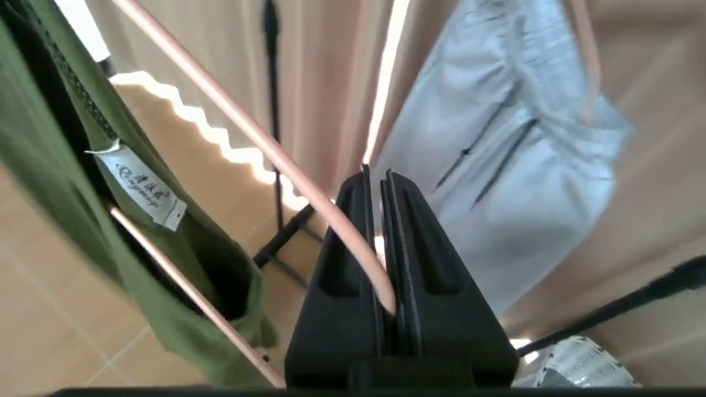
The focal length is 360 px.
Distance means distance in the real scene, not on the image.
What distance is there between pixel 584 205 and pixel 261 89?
999 millimetres

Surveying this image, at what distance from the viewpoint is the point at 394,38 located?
2.311ft

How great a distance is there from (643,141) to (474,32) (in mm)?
332

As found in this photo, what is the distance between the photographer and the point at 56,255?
1.150 m

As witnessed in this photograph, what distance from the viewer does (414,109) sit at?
29.30 inches

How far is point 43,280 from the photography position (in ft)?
3.627

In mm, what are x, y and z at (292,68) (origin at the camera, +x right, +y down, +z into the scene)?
(-157, -346, 937)

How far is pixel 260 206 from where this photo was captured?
1400 millimetres

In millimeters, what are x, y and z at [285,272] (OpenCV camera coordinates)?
(-236, 248, 1254)

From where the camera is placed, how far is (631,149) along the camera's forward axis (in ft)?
1.936

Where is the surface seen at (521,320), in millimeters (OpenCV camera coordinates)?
(501, 354, 1075)

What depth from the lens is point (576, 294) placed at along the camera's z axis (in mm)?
865

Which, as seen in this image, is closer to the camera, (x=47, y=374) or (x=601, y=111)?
(x=601, y=111)

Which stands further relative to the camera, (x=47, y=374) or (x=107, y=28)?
(x=107, y=28)

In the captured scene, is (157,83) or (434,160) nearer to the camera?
(434,160)

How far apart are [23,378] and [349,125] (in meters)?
1.124

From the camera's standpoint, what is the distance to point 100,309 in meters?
1.085

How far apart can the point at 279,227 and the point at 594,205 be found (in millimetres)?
1063

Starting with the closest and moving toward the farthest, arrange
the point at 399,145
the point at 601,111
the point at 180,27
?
1. the point at 601,111
2. the point at 399,145
3. the point at 180,27

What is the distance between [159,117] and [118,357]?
1.016m

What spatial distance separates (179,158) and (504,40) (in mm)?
1379

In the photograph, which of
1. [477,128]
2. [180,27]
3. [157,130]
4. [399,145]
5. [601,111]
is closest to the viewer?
[601,111]

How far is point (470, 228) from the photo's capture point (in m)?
0.500
